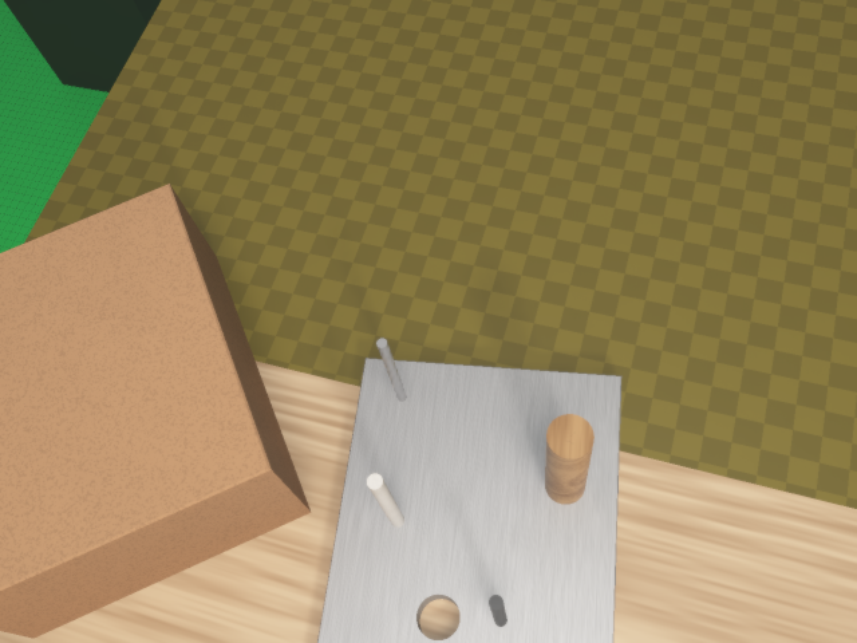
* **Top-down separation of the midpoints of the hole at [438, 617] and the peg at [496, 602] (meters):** 0.024
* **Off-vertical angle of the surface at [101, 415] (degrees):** 90
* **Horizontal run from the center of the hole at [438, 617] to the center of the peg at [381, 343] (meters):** 0.091
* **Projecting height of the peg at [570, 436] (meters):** 0.059
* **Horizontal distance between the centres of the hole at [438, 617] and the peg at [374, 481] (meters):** 0.041
